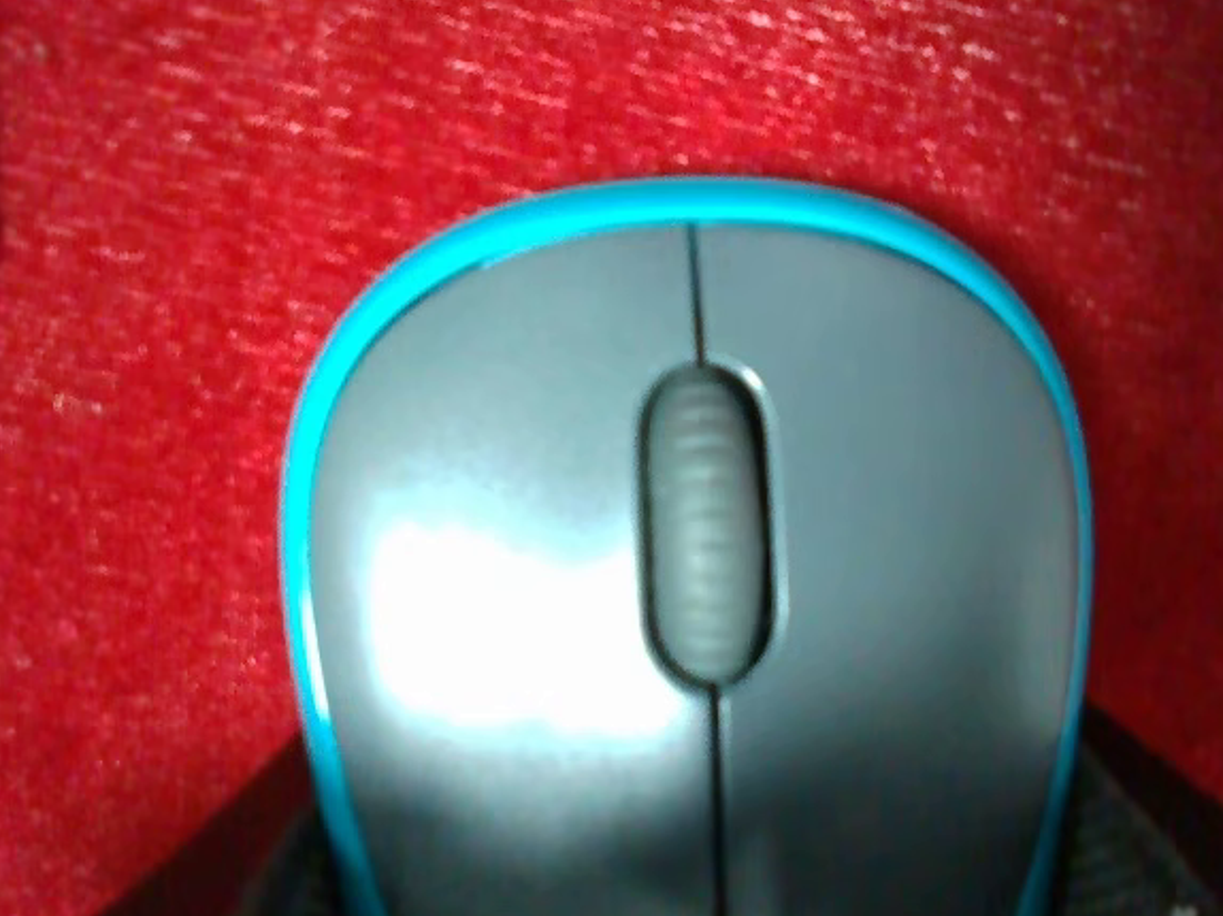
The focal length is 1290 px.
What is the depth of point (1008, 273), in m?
0.100
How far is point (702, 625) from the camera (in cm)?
8.4
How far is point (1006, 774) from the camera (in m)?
0.090
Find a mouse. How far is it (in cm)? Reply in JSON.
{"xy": [685, 491], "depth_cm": 8.3}
